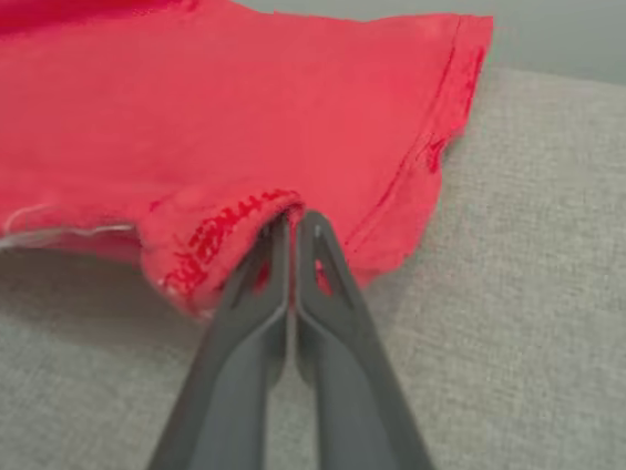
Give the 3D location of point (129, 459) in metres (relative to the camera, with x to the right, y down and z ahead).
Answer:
(-0.053, 0.064, 0.159)

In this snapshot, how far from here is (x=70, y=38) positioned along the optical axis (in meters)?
0.270

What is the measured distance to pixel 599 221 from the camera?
0.209 metres

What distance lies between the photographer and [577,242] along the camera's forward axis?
20.3 centimetres

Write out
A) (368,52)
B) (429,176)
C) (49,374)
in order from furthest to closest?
(368,52) → (429,176) → (49,374)

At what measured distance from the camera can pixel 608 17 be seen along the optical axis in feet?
1.437

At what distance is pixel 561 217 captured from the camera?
210mm

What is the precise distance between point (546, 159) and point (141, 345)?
6.90 inches

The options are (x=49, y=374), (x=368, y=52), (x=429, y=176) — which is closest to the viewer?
(x=49, y=374)

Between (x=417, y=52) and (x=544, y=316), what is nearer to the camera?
(x=544, y=316)

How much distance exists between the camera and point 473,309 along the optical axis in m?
0.187

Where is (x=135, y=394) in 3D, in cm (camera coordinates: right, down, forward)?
(-5.5, 4.9, 17.0)

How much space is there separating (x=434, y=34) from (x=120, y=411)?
0.728 feet

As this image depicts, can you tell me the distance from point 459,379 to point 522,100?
5.93 inches

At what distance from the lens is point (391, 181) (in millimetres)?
205

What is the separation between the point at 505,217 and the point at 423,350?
6.5cm

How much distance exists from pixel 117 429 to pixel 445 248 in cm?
12.4

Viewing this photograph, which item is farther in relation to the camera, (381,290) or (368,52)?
(368,52)

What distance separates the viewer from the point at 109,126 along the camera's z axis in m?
0.222

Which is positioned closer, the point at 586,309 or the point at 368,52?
the point at 586,309

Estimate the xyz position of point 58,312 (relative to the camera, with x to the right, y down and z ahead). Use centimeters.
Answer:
(-8.9, 2.7, 18.7)

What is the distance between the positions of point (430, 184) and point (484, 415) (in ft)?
0.266

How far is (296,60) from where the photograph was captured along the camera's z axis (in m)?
0.256
